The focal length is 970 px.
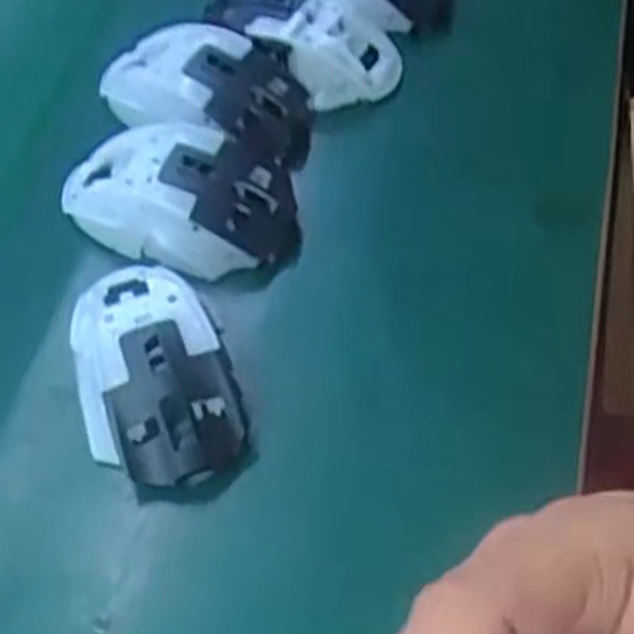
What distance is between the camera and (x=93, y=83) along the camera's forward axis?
1.883 feet

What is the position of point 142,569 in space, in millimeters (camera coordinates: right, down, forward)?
(-71, 103, 398)

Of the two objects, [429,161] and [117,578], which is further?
[429,161]

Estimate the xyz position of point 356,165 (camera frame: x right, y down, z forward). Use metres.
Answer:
(0.022, -0.083, 0.534)

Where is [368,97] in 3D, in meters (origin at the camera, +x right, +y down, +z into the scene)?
(0.029, -0.124, 0.554)

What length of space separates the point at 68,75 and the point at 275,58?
0.443 ft

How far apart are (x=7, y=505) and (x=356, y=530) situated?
148 millimetres

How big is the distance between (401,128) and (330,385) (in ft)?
0.60

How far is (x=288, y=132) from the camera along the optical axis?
53.0 cm

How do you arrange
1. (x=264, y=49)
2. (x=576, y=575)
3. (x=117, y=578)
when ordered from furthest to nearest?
(x=264, y=49), (x=117, y=578), (x=576, y=575)

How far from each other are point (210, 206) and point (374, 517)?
169mm

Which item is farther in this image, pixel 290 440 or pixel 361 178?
pixel 361 178

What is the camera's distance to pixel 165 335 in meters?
0.42

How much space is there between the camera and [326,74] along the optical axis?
1.807 feet

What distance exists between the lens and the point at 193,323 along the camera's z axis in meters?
0.43

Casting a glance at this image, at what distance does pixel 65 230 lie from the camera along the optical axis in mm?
511

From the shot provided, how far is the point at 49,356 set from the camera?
0.46 metres

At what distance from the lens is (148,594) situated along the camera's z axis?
15.39 inches

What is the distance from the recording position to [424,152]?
21.46 inches

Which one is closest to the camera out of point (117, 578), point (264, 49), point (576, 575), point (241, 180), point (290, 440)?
point (576, 575)

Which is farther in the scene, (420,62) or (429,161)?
(420,62)

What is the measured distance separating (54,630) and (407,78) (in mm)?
367

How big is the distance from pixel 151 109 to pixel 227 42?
0.186 feet
